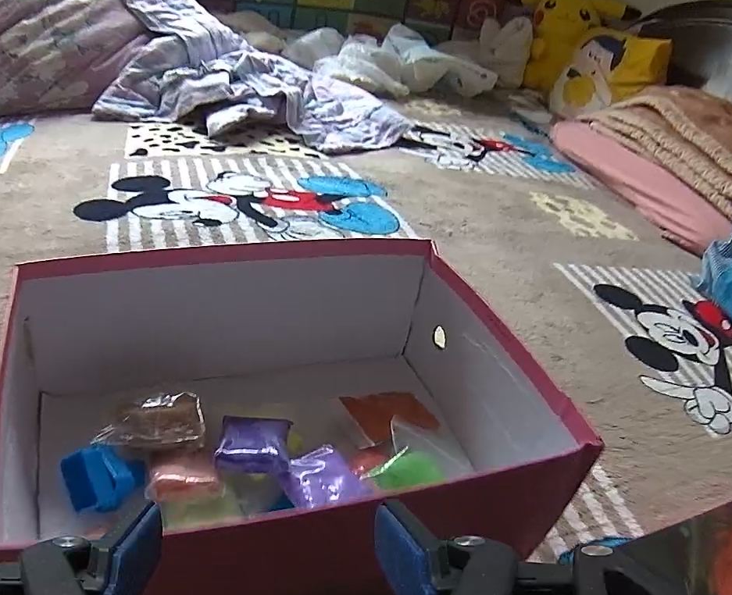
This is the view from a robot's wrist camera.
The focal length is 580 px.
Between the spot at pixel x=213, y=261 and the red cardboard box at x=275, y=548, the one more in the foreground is the red cardboard box at x=275, y=548.
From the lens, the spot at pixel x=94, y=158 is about seventy-four centimetres away.
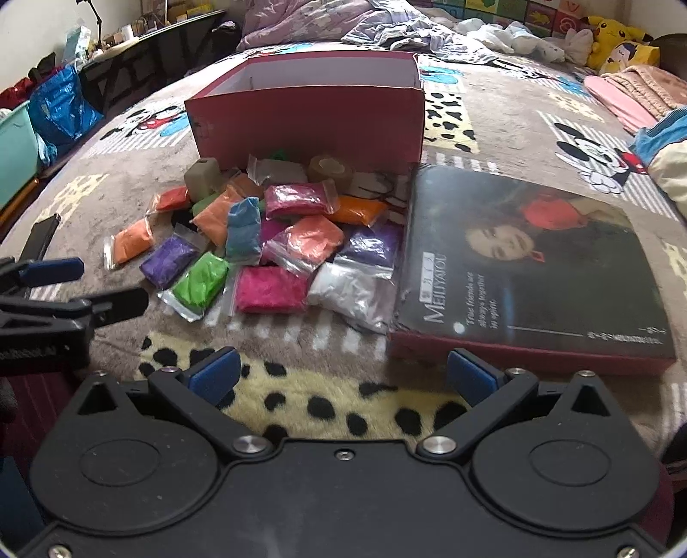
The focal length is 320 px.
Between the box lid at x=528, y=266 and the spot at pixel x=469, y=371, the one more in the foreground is the spot at pixel x=469, y=371.
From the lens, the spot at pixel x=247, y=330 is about twenty-four centimetres away.
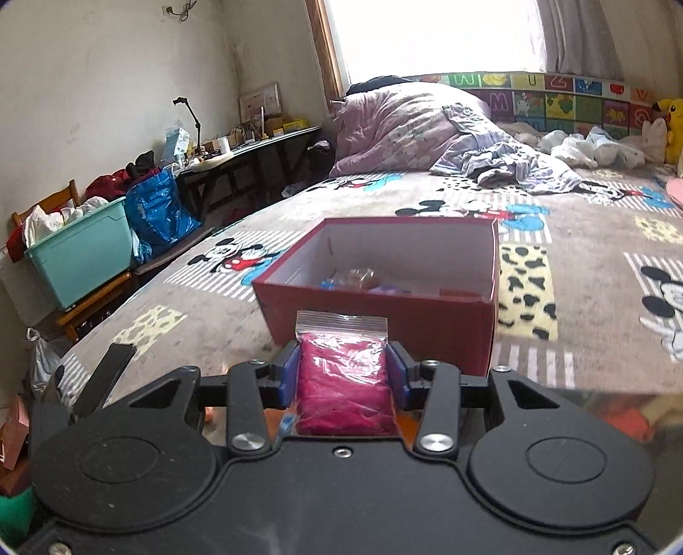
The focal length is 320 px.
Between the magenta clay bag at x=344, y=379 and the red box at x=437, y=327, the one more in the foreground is the magenta clay bag.
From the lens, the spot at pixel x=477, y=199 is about seventy-eight centimetres away.
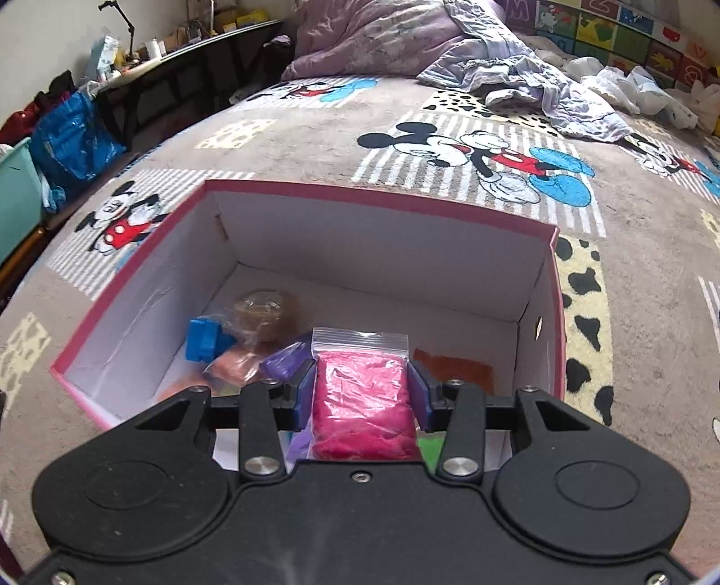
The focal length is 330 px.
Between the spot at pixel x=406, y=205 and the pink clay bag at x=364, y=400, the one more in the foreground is the pink clay bag at x=364, y=400.
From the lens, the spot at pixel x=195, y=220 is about twenty-six centimetres away.
